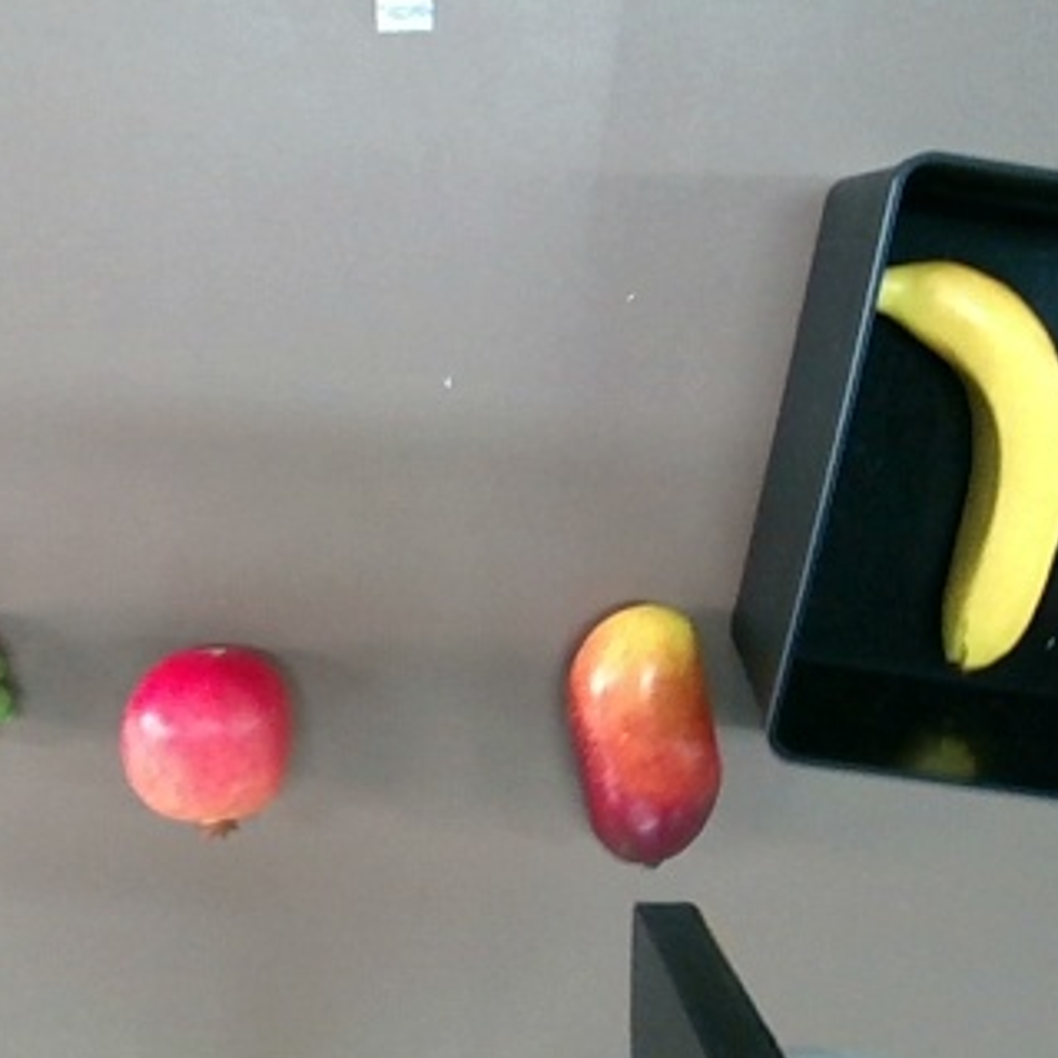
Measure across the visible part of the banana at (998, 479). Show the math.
Actual span ≈ 16.4 cm
Endpoints: (957, 264), (1027, 628)
Span in the image = √((1027 - 957)² + (628 - 264)²) = 371 px
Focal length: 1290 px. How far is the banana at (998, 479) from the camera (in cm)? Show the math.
Depth = focal length · actual span / span in the image = 1290 · 16.4 / 371 = 57.0 cm
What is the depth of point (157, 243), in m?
0.57
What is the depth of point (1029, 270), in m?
0.56
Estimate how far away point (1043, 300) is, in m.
0.56
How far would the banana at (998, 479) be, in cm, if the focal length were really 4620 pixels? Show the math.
Depth = focal length · actual span / span in the image = 4620 · 16.4 / 371 = 204.2 cm
